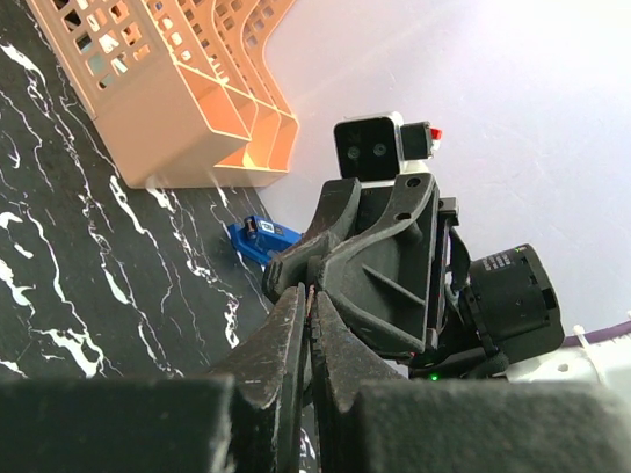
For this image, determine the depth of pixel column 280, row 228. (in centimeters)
52.1 cm.
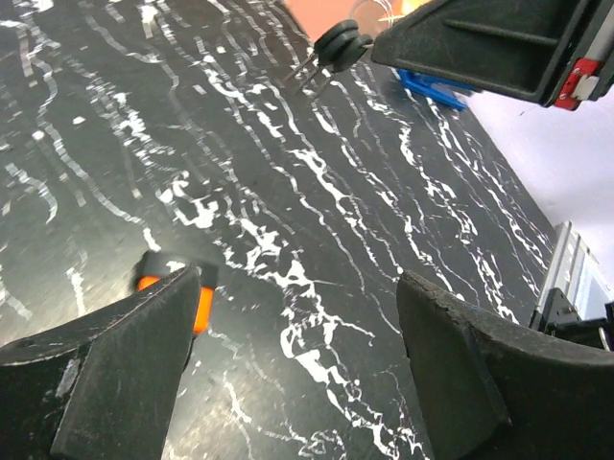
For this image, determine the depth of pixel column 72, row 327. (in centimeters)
8.8 cm.
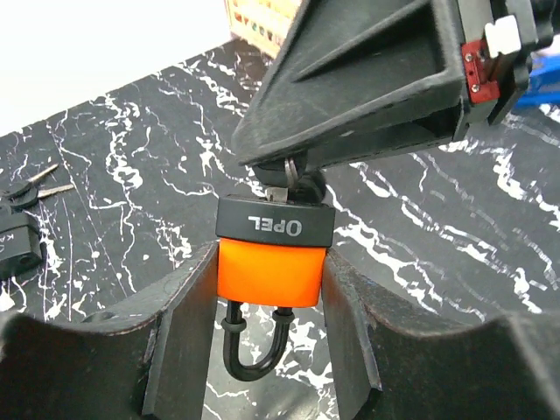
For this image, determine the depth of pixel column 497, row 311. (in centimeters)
25.5 cm.
